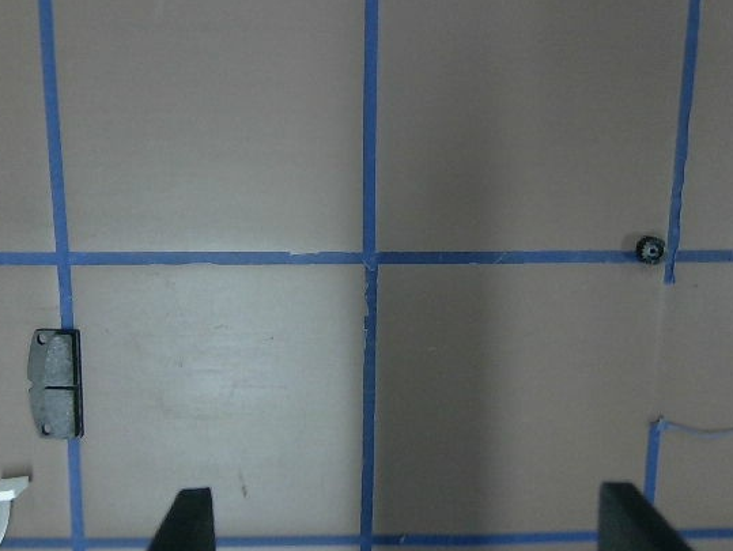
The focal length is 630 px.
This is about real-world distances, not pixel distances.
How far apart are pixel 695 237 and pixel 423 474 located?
0.962 feet

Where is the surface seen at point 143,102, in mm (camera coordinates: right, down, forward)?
(-168, -130, 471)

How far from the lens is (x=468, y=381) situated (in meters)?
0.521

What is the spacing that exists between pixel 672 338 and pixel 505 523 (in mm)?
209

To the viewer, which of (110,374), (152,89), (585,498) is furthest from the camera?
(585,498)

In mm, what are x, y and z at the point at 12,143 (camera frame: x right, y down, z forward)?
(-267, -100, 470)

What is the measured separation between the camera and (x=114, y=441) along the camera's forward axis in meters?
0.513

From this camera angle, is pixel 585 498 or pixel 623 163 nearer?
pixel 623 163

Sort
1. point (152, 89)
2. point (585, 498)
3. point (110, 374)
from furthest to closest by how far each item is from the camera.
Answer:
point (585, 498) > point (110, 374) > point (152, 89)

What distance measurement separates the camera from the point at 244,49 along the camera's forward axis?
46.8cm

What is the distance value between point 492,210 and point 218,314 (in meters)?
0.233

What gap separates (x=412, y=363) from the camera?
516 millimetres

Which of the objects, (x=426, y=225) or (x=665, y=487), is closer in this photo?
(x=426, y=225)

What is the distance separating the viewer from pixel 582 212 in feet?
1.650

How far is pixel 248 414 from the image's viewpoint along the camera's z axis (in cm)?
51.5

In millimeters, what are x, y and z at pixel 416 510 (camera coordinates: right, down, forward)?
(43, 199, 537)

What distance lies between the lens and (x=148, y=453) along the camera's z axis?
1.693ft

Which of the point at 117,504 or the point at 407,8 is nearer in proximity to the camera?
the point at 407,8

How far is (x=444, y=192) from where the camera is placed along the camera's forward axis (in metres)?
0.494

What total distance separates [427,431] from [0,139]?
40.5 centimetres

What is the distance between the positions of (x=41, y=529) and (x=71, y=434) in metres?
0.093

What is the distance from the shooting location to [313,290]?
0.501 m

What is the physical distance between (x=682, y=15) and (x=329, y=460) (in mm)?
445
